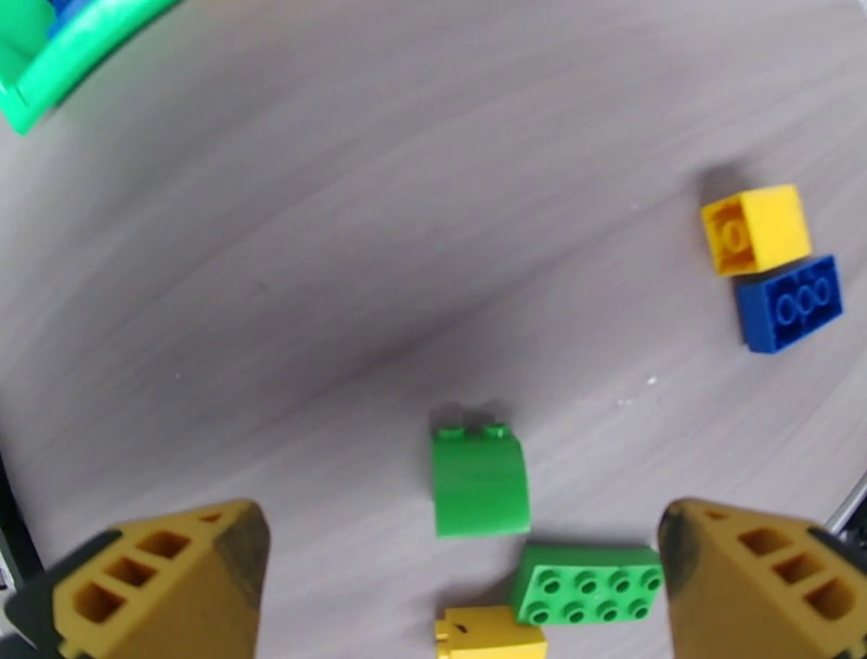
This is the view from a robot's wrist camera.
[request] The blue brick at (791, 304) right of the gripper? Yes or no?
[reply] Yes.
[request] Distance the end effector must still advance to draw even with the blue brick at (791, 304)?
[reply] 3.3 in.
